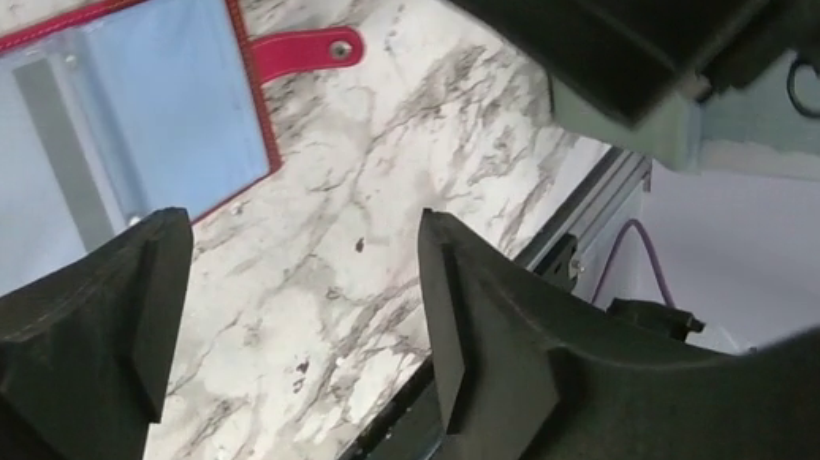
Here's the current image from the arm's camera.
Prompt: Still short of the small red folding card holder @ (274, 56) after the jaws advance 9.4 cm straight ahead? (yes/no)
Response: yes

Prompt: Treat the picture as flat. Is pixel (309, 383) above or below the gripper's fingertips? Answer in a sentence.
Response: Pixel (309, 383) appears below the gripper's fingertips in the picture.

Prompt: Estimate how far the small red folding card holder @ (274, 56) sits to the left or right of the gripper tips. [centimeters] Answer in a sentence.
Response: Relative to the jaws, the side-to-side position of the small red folding card holder @ (274, 56) is 2.0 cm to the left.

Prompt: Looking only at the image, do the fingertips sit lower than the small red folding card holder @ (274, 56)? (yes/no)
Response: Yes.

